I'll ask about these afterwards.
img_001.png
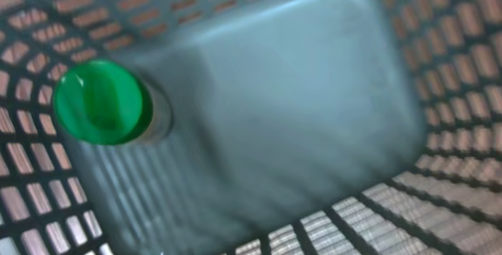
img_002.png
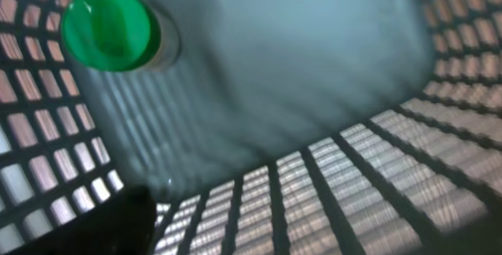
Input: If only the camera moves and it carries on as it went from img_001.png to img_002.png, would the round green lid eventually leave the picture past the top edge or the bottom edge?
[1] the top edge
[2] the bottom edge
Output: 1
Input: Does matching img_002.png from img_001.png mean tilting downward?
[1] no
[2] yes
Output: 2
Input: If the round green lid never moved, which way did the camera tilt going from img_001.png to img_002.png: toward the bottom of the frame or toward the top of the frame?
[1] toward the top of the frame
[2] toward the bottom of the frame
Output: 2
